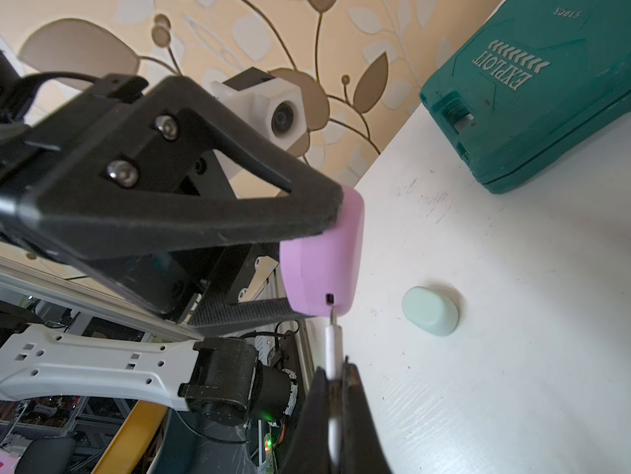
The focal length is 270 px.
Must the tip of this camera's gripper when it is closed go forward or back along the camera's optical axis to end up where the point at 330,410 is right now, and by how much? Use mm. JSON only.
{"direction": "back", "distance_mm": 19}

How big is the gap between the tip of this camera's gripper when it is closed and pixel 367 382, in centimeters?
25.0

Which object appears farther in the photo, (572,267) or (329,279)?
(572,267)

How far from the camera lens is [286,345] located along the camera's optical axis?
45.5 centimetres

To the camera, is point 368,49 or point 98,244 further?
point 368,49

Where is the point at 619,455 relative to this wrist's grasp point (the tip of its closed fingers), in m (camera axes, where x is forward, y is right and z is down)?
(0.053, 0.175, 0.073)

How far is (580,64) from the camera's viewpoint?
219 mm

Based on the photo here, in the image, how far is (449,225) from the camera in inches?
12.53

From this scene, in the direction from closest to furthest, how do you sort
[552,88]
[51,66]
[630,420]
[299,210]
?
[299,210] < [630,420] < [552,88] < [51,66]

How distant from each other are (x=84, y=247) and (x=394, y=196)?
0.402 metres

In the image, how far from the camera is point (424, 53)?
506 mm

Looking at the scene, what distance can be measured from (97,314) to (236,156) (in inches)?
26.44

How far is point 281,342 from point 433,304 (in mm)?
294

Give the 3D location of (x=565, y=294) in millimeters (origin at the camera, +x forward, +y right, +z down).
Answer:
(200, 201, 43)

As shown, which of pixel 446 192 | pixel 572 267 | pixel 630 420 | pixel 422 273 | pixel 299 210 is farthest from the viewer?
pixel 446 192

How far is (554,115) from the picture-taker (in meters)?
0.223

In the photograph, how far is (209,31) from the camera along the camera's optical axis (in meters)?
0.442

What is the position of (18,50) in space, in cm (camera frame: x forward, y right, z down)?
(41.8, -43.9, -25.7)

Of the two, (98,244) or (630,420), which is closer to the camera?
(98,244)

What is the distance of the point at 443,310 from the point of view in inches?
9.98

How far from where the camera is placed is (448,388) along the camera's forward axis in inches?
9.44

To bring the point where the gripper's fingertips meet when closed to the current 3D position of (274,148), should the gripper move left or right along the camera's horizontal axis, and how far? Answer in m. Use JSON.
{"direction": "left", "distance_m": 0.021}

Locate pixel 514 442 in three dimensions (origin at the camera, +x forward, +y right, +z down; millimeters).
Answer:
(189, 147, 141)

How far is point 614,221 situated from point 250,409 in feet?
1.338

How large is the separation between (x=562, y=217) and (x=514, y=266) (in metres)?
0.057

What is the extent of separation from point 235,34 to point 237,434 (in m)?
0.621

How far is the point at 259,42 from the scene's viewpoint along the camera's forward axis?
1.505ft
